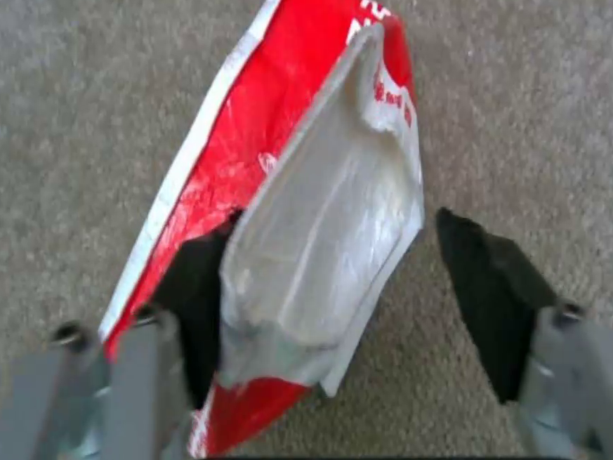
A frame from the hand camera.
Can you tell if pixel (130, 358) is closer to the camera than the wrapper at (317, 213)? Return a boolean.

True

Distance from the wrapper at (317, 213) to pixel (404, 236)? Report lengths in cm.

3.7 cm

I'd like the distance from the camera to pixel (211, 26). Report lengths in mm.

176 mm

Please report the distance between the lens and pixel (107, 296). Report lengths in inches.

6.0 in

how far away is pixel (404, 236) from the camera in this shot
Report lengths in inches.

5.2 in

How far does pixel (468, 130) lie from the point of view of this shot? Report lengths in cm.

15.6 cm

